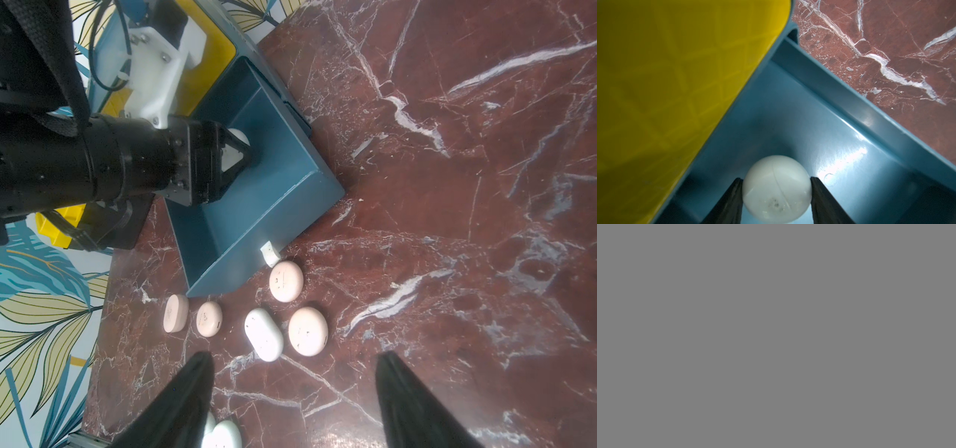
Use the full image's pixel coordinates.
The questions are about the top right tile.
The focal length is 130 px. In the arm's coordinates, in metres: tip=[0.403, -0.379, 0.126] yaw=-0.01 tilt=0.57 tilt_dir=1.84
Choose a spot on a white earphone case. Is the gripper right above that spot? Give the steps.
White earphone case: pixel (776, 192)
Going straight down, the gripper lands at: (776, 182)
Offset right in the image ~ 0.003 m
Offset up in the image ~ 0.000 m
Image right, in the arm's axes = (cos(yaw), sin(yaw)) = (cos(-0.01), sin(-0.01)) = (1.000, -0.010)
Image up, in the arm's axes = (-sin(yaw), cos(yaw)) = (0.010, 1.000)
Move = offset right * image right + offset up * image up = 0.003 * (1.000, -0.010) + 0.000 * (0.010, 1.000) = (0.003, 0.000) m
Goal = tip + move = (0.403, -0.379) + (0.003, 0.000) = (0.406, -0.379) m
Length of the move = sqrt(0.003**2 + 0.000**2) = 0.003 m
Lined up (within 0.02 m)? 0.003 < 0.02, so yes
